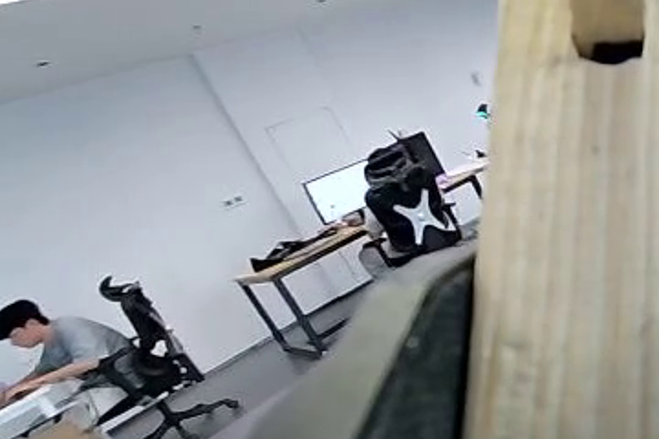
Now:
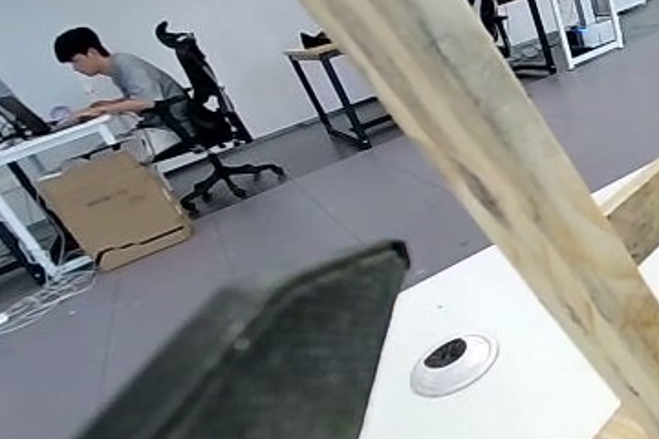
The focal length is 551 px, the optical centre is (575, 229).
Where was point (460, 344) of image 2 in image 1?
out of view
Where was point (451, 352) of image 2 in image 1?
out of view
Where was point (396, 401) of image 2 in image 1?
out of view
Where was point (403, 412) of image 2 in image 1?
out of view
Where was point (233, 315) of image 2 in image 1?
on the gripper
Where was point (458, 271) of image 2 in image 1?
out of view
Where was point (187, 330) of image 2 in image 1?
on the gripper
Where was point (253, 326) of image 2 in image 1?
on the gripper
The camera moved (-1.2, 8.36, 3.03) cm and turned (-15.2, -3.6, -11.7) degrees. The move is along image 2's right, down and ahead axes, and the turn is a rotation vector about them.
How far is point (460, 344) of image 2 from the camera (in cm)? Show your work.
Same point in image 1: out of view, so can't triangulate
Depth ≈ 37.9 cm
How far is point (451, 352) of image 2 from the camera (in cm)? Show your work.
Same point in image 1: out of view, so can't triangulate
Depth ≈ 37.3 cm
